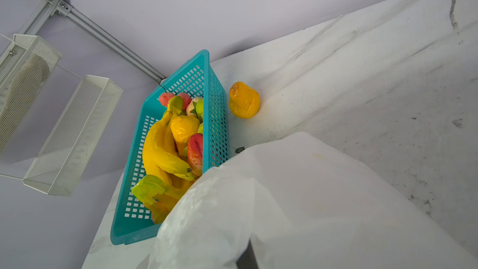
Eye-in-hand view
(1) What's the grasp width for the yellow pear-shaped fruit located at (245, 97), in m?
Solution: around 0.067m
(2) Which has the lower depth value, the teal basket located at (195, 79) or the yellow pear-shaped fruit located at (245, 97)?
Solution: the yellow pear-shaped fruit
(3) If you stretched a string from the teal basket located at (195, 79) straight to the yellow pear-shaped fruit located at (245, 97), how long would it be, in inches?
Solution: around 7.4in
